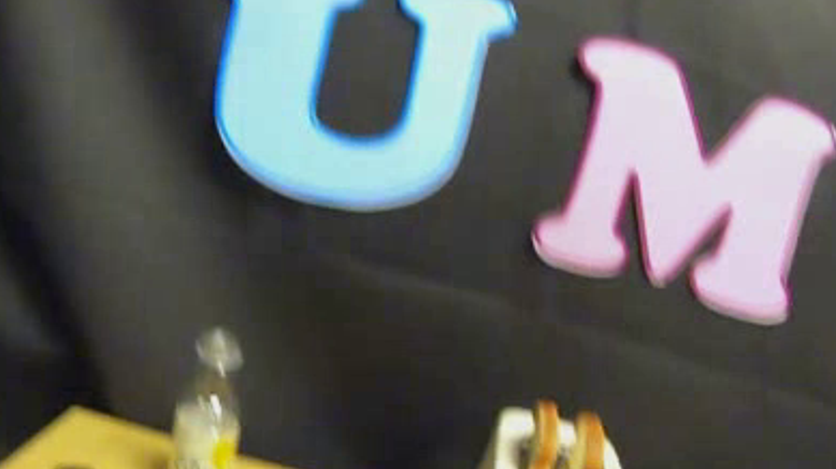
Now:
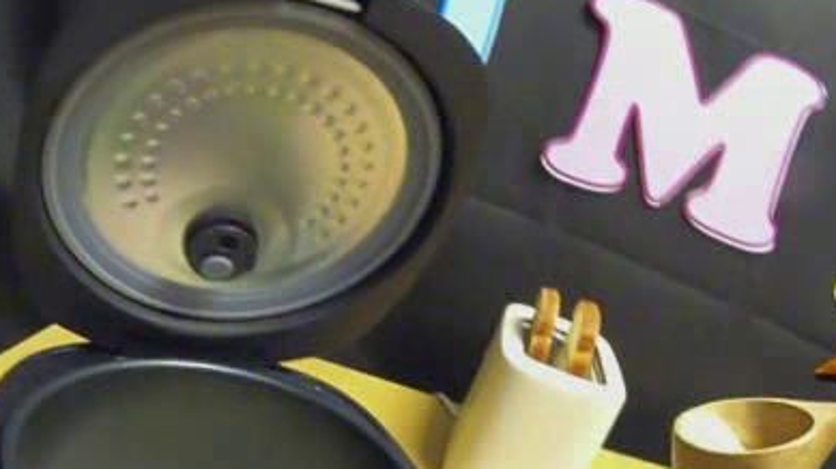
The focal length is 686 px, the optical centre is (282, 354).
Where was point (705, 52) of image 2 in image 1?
[706, 103]
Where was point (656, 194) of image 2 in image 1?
[659, 271]
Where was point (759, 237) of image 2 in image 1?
[772, 306]
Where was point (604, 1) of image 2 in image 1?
[594, 53]
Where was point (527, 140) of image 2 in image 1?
[516, 220]
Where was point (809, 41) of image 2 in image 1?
[814, 78]
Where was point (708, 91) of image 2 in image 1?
[711, 148]
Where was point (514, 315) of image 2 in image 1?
[510, 430]
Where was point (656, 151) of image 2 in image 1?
[657, 222]
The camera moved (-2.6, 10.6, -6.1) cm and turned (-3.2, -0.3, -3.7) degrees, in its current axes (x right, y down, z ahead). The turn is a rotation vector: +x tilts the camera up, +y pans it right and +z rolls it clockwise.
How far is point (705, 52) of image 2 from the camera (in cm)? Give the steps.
Same point in image 1: (706, 103)
Lens distortion: too large to triangulate
Depth ≈ 66.8 cm
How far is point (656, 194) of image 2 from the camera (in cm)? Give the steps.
Same point in image 1: (659, 271)
Lens distortion: too large to triangulate
Depth ≈ 75.2 cm
